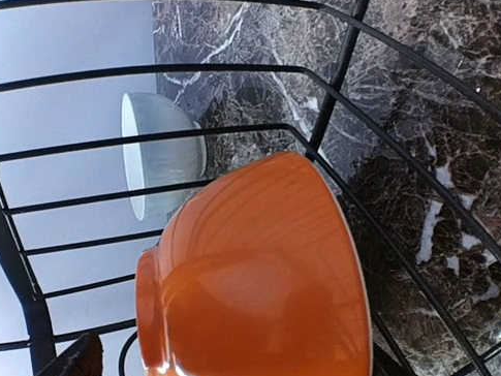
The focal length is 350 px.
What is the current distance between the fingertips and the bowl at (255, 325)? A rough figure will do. I estimate 1in.
